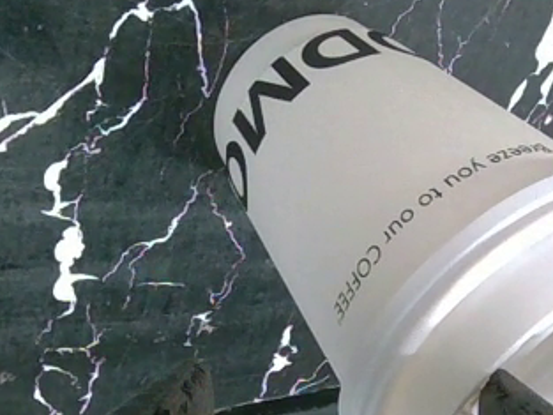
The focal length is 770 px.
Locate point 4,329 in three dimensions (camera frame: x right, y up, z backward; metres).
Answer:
(-0.083, -0.038, -0.240)

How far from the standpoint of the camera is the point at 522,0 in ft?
0.848

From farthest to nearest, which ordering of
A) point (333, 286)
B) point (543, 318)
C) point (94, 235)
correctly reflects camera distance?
point (94, 235)
point (333, 286)
point (543, 318)

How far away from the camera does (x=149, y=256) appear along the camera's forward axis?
0.250m

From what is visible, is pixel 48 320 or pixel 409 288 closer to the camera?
pixel 409 288

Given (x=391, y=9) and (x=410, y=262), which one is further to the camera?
(x=391, y=9)

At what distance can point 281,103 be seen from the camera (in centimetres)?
19.8

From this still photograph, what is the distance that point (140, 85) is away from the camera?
0.697 feet

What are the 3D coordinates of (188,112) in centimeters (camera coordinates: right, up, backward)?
(-2.4, 2.7, -22.4)

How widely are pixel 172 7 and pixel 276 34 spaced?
30 mm

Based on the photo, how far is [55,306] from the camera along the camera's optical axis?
0.245 meters

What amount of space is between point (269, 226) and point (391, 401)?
63mm

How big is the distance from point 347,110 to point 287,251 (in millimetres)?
36

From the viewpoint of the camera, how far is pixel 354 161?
0.170m

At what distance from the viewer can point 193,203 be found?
0.245 meters

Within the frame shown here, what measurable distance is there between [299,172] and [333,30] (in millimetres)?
50

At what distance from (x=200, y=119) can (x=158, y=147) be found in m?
0.015

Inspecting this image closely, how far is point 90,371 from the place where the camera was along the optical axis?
10.63 inches

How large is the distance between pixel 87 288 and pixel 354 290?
0.119 m

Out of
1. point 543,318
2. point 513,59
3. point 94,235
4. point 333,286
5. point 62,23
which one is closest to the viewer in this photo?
point 543,318

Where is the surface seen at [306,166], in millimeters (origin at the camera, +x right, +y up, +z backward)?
(7, 9, -181)

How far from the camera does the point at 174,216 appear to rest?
0.802ft

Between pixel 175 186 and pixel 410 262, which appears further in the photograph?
pixel 175 186
